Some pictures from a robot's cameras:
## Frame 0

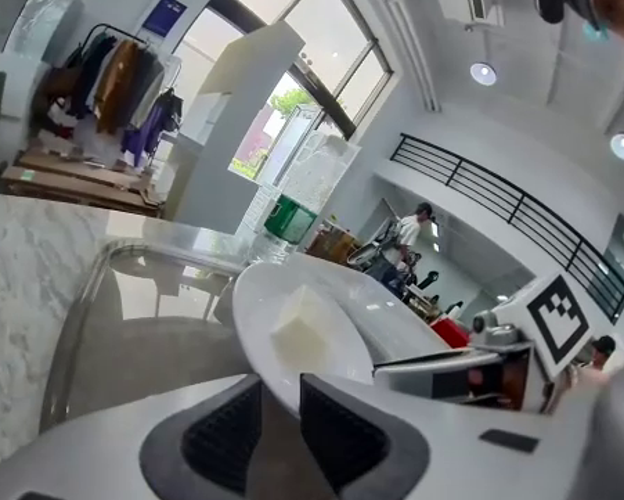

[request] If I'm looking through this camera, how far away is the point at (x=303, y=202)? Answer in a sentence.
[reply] The point at (x=303, y=202) is at a depth of 11.3 inches.
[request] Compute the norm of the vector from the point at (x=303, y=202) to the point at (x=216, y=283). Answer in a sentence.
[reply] A string stretched from the point at (x=303, y=202) to the point at (x=216, y=283) would measure 6.2 inches.
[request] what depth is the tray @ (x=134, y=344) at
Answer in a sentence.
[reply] From where the picture was taken, the tray @ (x=134, y=344) is about 3.9 inches away.
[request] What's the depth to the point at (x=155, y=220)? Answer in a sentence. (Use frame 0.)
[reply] The point at (x=155, y=220) sits 9.9 inches from the camera.
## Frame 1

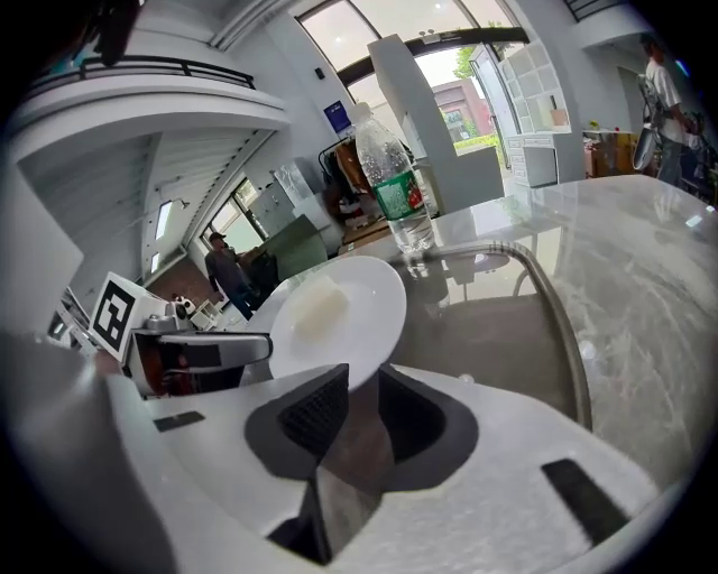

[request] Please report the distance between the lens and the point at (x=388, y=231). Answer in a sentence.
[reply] From the lens, the point at (x=388, y=231) is about 78.9 inches away.
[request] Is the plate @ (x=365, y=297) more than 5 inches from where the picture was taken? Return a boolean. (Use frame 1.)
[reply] true
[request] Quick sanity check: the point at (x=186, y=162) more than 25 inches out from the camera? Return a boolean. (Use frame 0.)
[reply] true
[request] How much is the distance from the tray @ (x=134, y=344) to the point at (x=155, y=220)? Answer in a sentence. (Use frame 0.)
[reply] Measured in 3D, the distance from the tray @ (x=134, y=344) to the point at (x=155, y=220) is 8.5 inches.
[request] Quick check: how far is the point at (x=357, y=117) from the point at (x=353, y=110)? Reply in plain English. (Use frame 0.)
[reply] Straight-line distance, the point at (x=357, y=117) to the point at (x=353, y=110): 6.6 inches.
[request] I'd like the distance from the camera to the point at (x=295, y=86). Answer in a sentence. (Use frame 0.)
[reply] Along the camera's viewing axis, the point at (x=295, y=86) is 129.7 inches out.
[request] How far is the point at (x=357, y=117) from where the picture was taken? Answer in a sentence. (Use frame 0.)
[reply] The estimated depth of the point at (x=357, y=117) from the camera is 161.8 inches.
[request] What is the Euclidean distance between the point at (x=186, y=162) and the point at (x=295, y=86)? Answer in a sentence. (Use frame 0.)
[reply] The Euclidean distance from the point at (x=186, y=162) to the point at (x=295, y=86) measures 119.3 inches.
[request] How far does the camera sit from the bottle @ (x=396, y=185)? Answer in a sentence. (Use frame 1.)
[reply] The estimated depth of the bottle @ (x=396, y=185) from the camera is 8.1 inches.
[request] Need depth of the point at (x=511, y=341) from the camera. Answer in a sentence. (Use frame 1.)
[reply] The point at (x=511, y=341) appears at a camera distance of 4.0 inches.
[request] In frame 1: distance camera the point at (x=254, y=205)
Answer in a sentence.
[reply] Looking through the camera, the point at (x=254, y=205) is about 103.6 inches away.
